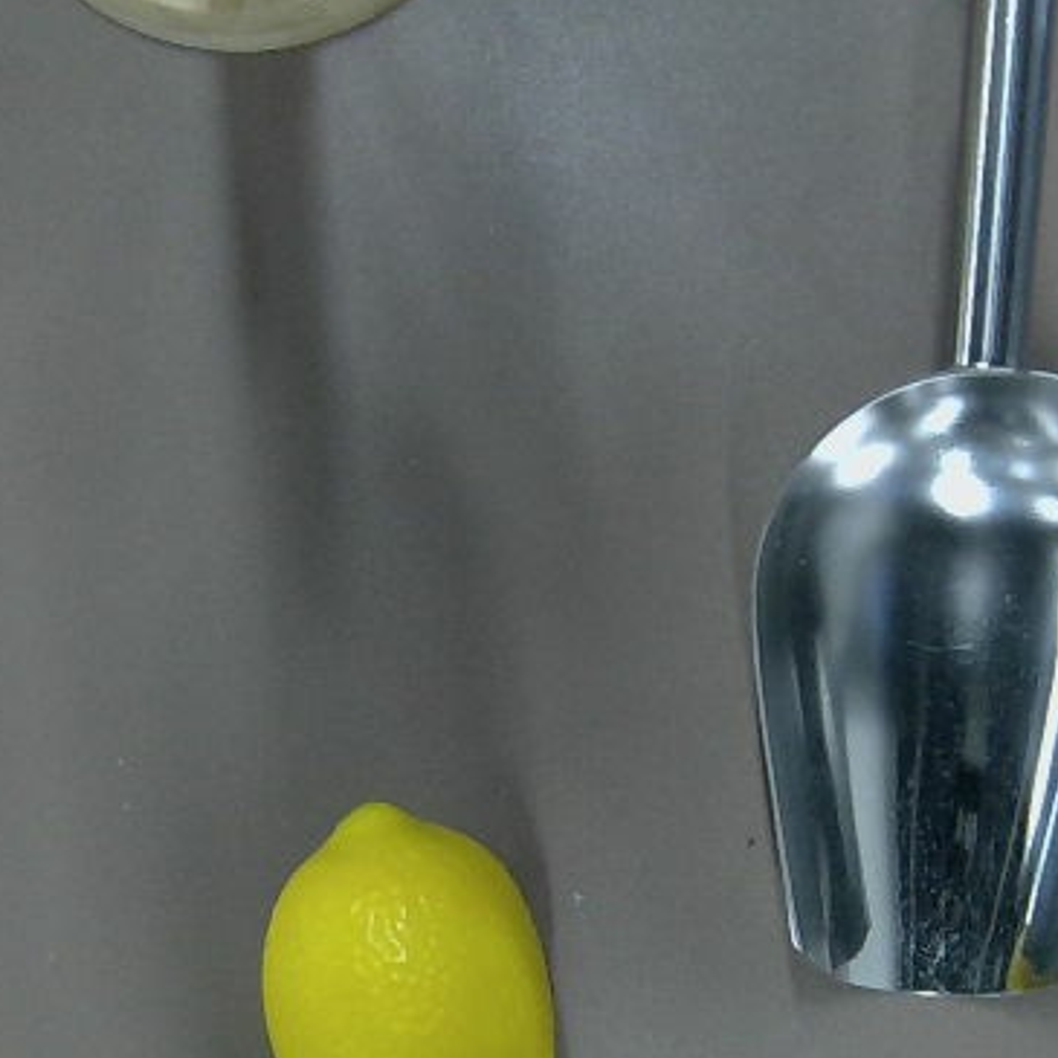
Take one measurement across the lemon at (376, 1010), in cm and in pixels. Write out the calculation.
Real size ≈ 6.4 cm
Opposite edges: (265, 1010), (552, 1010)
Size in pixels = 552 − 265 = 287 px
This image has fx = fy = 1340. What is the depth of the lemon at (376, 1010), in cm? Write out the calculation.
Depth = focal length × real size / size in pixels = 1340 × 6.4 / 287 = 29.9 cm
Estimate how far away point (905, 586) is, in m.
0.303
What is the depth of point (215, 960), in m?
0.354
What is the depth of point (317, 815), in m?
0.353
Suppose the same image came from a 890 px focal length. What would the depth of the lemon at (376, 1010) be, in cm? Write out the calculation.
Depth = focal length × real size / size in pixels = 890 × 6.4 / 287 = 19.8 cm
